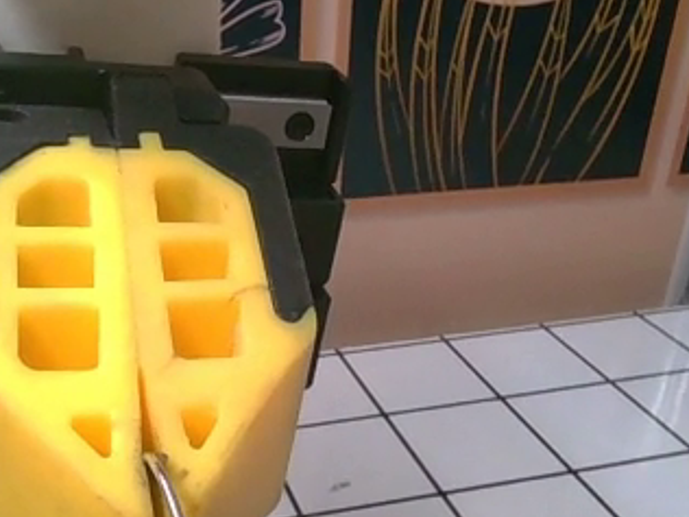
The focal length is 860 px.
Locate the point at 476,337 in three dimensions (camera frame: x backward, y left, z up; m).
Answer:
(-0.799, -0.117, -0.072)

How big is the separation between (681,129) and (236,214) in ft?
2.780

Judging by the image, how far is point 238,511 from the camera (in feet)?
0.353

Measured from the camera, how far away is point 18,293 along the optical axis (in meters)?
0.106

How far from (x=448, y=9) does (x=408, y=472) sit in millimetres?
393

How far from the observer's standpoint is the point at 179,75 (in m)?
0.149

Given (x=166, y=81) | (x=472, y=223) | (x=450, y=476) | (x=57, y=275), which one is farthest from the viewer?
(x=472, y=223)

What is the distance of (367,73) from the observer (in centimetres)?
76.2

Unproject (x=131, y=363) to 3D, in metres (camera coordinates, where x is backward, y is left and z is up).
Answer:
(-0.104, 0.026, -0.013)

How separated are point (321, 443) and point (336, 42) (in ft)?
1.093

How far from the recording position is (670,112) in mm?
885

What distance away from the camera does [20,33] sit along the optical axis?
0.151 m

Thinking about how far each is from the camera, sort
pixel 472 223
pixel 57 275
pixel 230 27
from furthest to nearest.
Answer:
1. pixel 472 223
2. pixel 230 27
3. pixel 57 275

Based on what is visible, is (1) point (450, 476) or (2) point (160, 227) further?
(1) point (450, 476)

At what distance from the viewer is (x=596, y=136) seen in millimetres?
865

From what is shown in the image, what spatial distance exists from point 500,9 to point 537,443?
0.371 m

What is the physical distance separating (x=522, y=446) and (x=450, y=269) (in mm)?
248

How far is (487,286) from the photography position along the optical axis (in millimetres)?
880

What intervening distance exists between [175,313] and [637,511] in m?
0.545

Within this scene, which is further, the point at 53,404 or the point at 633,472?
the point at 633,472

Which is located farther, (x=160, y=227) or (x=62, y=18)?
(x=62, y=18)

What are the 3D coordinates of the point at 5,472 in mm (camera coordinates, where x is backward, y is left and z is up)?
(-100, 42, -26)

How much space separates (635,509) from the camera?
23.22 inches
